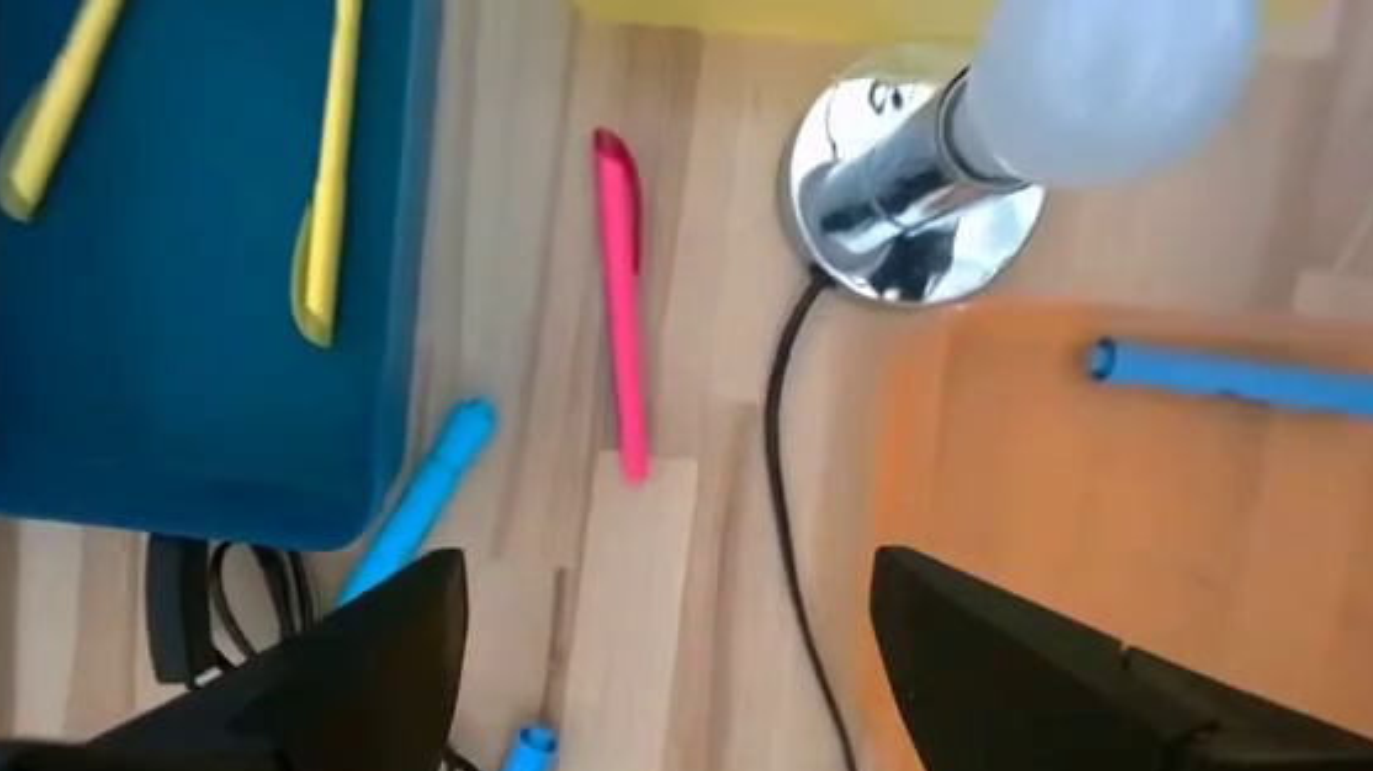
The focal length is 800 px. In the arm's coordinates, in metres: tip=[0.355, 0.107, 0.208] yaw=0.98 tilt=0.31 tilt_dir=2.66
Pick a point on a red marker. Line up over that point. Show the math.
Red marker: pixel (619, 294)
Spot straight below the gripper: (651, 478)
Gap right in the image ≈ -0.013 m
Gap up in the image ≈ 0.073 m
Image right, in the arm's axes = (cos(yaw), sin(yaw)) = (cos(0.98), sin(0.98)) = (0.557, 0.830)
Image up, in the arm's axes = (-sin(yaw), cos(yaw)) = (-0.830, 0.557)
Move = gap right × image right + gap up × image up = -0.013 × (0.557, 0.830) + 0.073 × (-0.830, 0.557) = (-0.068, 0.030) m
New position = tip + move = (0.355, 0.107) + (-0.068, 0.030) = (0.287, 0.137) m
Distance to move = √((-0.068)² + 0.030²) = 0.074 m
Already lined up (within 0.02 m)? 0.074 ≥ 0.02, so no
